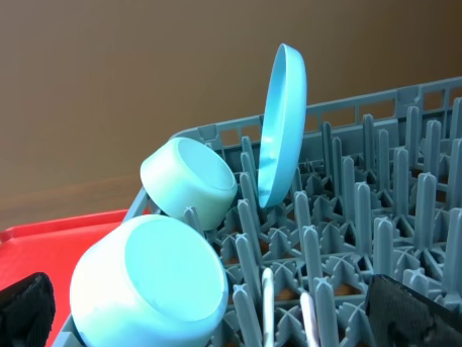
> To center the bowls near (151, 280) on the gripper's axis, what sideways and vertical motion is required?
38 mm left, then 81 mm down
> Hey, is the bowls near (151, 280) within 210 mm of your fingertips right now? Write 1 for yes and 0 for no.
1
